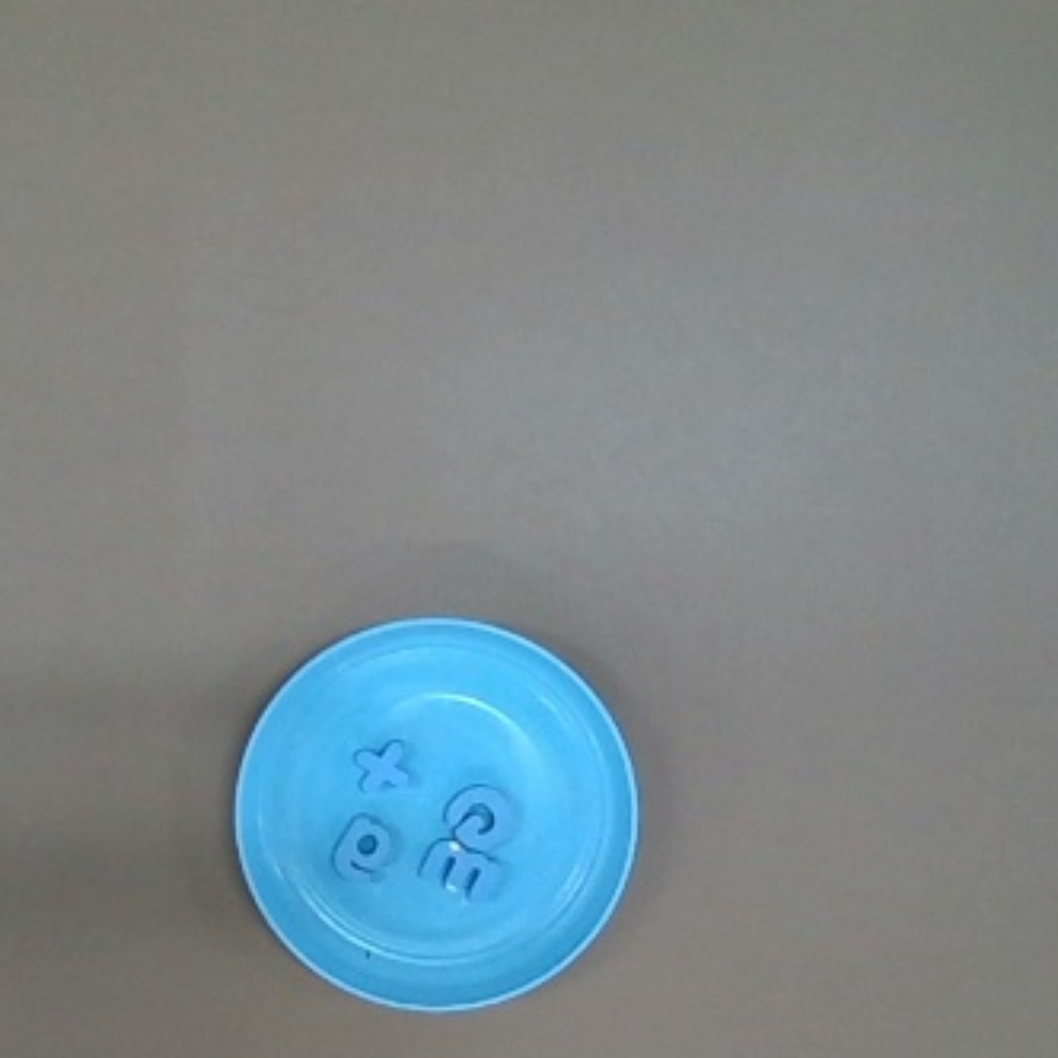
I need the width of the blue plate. Close to 19.9 centimetres.
